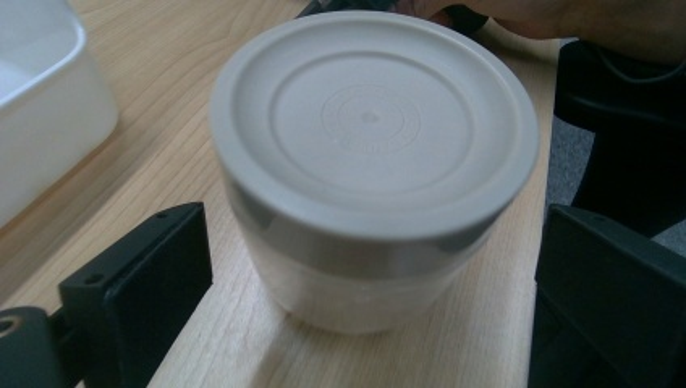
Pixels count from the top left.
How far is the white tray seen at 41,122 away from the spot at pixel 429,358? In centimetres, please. approximately 18.2 cm
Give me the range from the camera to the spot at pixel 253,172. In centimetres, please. approximately 7.1 cm
